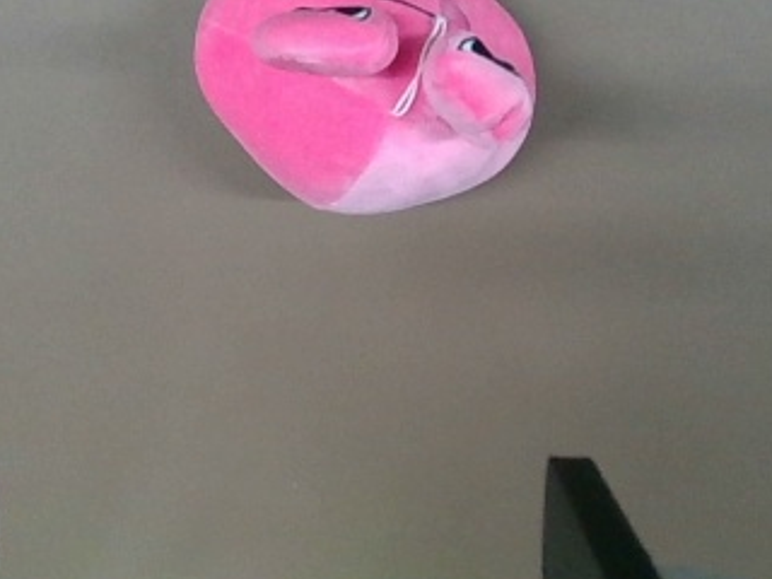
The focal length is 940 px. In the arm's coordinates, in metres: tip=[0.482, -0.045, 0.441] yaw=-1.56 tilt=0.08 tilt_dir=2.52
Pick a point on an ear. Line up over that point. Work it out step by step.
Ear: pixel (324, 42)
Where the gripper would land: (338, 190)
Error right in the picture ≈ -0.002 m
Error up in the picture ≈ 0.076 m
Picture right, in the arm's axes = (cos(yaw), sin(yaw)) = (cos(-1.56), sin(-1.56)) = (0.011, -1.000)
Picture up, in the arm's axes = (-sin(yaw), cos(yaw)) = (1.000, 0.011)
Move = error right × picture right + error up × picture up = -0.002 × (0.011, -1.000) + 0.076 × (1.000, 0.011) = (0.076, 0.003) m
New position = tip + move = (0.482, -0.045) + (0.076, 0.003) = (0.558, -0.042) m
Length of the move = √(0.076² + 0.003²) = 0.076 m
Lined up before moving (within 0.02 m)? 0.076 ≥ 0.02, so no
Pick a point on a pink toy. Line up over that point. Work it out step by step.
Pink toy: pixel (365, 68)
Where the gripper would land: (338, 190)
Error right in the picture ≈ 0.015 m
Error up in the picture ≈ 0.065 m
Picture right, in the arm's axes = (cos(yaw), sin(yaw)) = (cos(-1.56), sin(-1.56)) = (0.011, -1.000)
Picture up, in the arm's axes = (-sin(yaw), cos(yaw)) = (1.000, 0.011)
Move = error right × picture right + error up × picture up = 0.015 × (0.011, -1.000) + 0.065 × (1.000, 0.011) = (0.065, -0.014) m
New position = tip + move = (0.482, -0.045) + (0.065, -0.014) = (0.547, -0.059) m
Length of the move = √(0.065² + (-0.014)²) = 0.066 m
Lined up before moving (within 0.02 m)? 0.066 ≥ 0.02, so no
